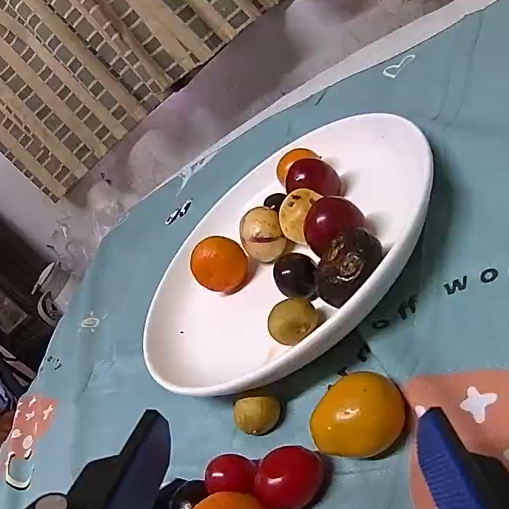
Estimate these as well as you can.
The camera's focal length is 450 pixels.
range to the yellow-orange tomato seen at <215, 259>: 33 centimetres
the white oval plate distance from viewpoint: 33 centimetres
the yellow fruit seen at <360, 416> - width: 4 centimetres
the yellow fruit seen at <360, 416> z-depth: 18 centimetres
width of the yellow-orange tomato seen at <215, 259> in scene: 4 centimetres
